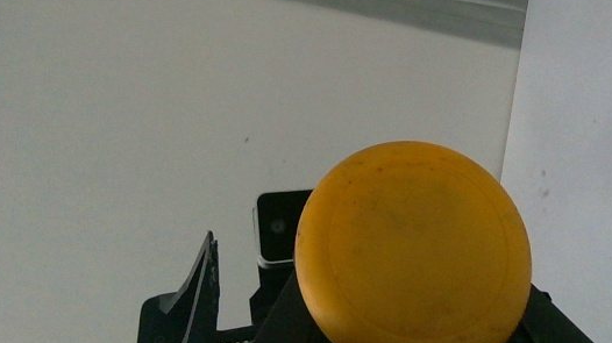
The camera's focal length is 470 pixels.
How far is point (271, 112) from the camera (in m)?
0.768
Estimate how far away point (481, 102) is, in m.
0.781
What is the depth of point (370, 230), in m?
0.069
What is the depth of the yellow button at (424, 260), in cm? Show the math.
Actual size ≈ 3.5 cm
Edge pixels: (296, 260), (529, 260)
Size in pixels = 529 - 296 = 233 px
Distance from the camera = focal length × actual size / size in pixels = 470 × 3.5 / 233 = 7.1 cm
